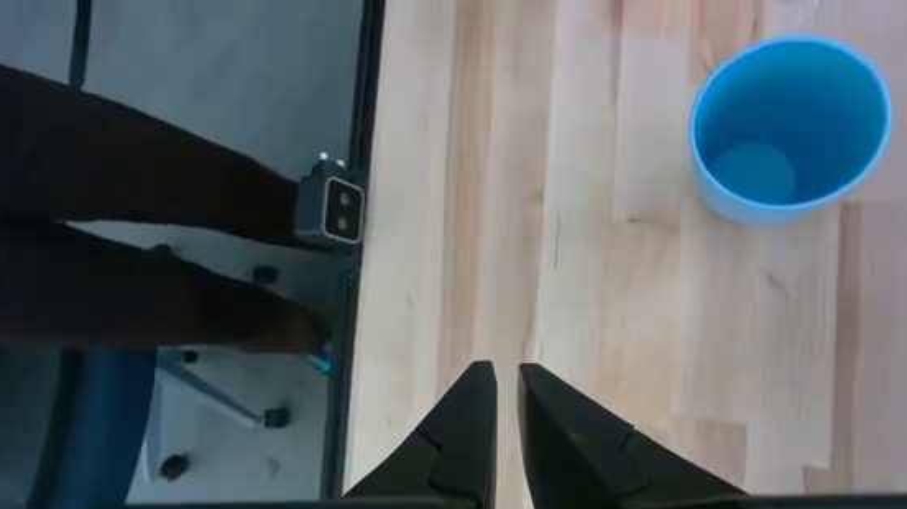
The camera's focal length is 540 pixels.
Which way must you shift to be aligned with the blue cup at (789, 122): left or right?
Right

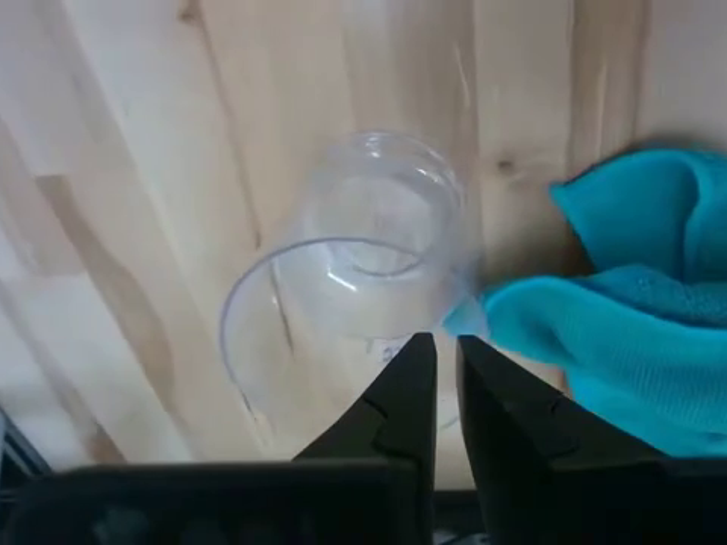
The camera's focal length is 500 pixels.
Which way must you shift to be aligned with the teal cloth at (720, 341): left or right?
Right

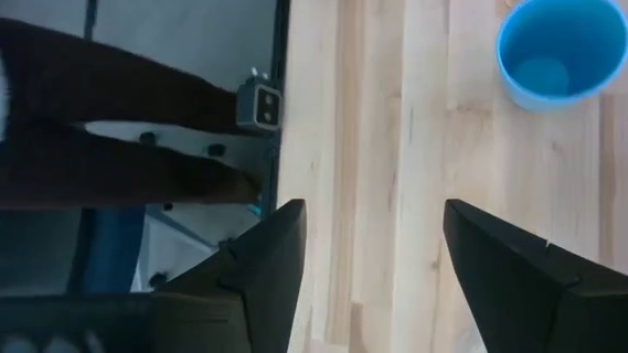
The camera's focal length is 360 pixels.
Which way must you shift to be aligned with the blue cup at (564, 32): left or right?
Right

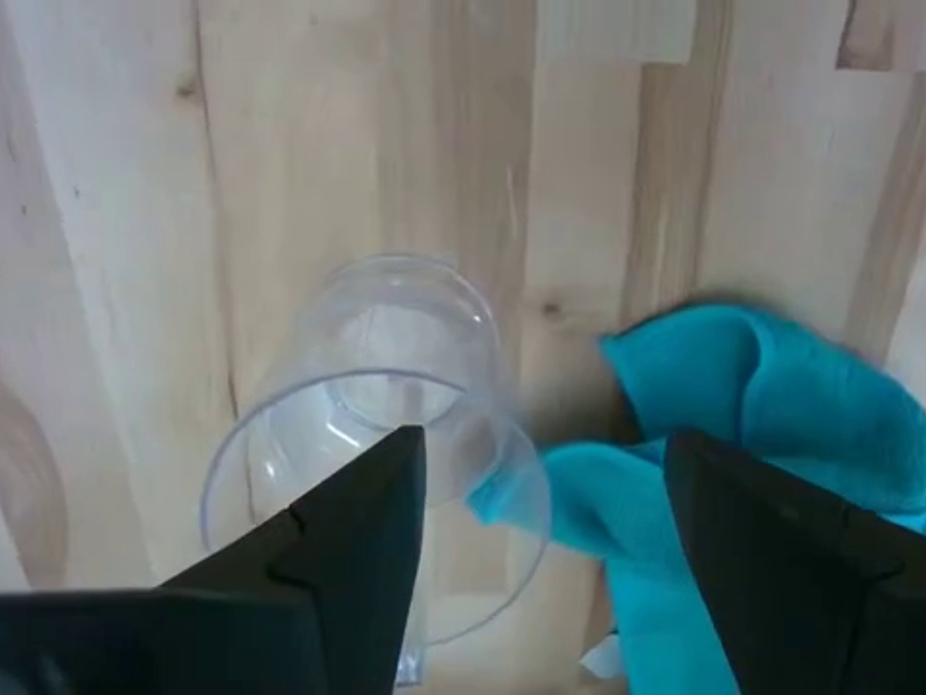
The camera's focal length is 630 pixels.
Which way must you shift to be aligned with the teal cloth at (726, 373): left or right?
Right

